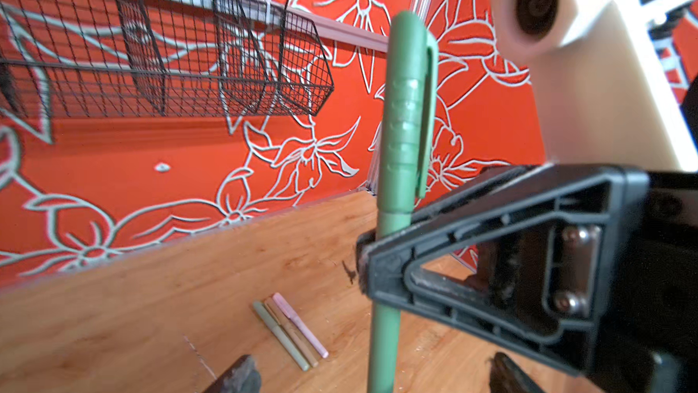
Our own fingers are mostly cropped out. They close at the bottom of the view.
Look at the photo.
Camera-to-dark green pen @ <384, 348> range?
3.9 inches
